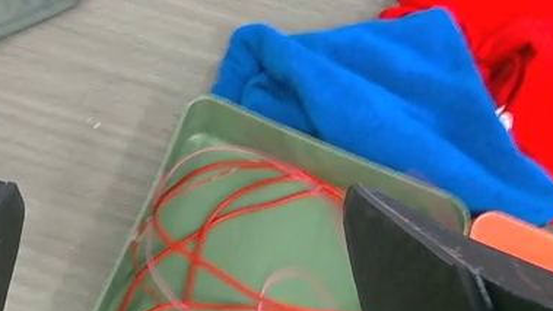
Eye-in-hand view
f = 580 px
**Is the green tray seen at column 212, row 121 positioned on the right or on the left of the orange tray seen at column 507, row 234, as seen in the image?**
left

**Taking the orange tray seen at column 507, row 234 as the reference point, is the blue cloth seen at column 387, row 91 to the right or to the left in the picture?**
left

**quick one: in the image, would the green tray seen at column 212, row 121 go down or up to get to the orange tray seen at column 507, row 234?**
down

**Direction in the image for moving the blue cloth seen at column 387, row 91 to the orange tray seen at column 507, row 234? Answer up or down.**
down

